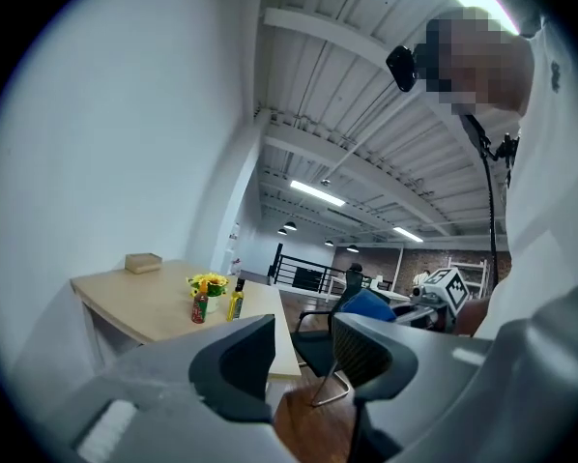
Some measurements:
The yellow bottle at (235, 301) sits 1.9 ft from the camera.
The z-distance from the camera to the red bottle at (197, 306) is 1.5 ft.
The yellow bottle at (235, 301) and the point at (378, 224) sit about 15.4 ft from each other.
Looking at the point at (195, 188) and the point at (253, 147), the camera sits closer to the point at (195, 188).
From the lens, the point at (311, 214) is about 16.0 ft away.
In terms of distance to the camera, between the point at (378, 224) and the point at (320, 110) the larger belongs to the point at (378, 224).
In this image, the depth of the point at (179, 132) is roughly 2.5 ft.
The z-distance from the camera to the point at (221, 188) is 5.3 ft.
